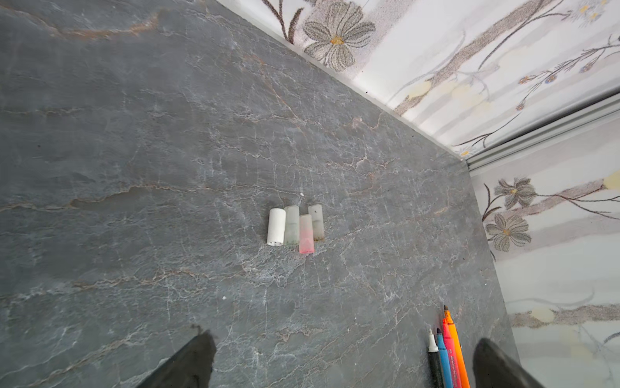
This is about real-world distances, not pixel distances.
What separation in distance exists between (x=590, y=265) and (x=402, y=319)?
55.4cm

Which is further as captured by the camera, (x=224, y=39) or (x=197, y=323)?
(x=224, y=39)

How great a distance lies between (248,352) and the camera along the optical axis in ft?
0.696

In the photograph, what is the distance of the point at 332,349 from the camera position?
25.7 centimetres

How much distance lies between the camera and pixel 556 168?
59.7 cm

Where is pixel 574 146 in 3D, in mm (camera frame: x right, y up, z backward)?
(661, 112, -575)

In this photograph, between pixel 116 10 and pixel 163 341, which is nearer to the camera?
pixel 163 341

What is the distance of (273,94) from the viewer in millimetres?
317

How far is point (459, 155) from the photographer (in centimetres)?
73.3

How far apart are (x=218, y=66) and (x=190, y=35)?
0.033m

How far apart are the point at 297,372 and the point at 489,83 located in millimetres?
589

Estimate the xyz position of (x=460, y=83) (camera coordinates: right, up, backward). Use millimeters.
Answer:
(305, 208, -497)

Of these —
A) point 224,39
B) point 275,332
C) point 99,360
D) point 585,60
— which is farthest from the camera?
point 585,60

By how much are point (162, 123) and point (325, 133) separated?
189 mm

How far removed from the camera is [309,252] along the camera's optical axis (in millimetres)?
266

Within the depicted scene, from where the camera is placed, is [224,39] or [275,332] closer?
[275,332]

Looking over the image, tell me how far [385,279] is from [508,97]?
50.5 centimetres

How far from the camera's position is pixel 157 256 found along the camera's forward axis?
19.8cm

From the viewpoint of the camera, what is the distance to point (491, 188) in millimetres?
713

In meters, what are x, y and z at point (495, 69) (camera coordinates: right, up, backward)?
(0.359, 0.226, -0.468)

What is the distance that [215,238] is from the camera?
225 millimetres

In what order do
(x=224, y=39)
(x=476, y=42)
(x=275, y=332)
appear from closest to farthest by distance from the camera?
(x=275, y=332) < (x=224, y=39) < (x=476, y=42)

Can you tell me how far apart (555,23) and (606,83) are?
283 millimetres
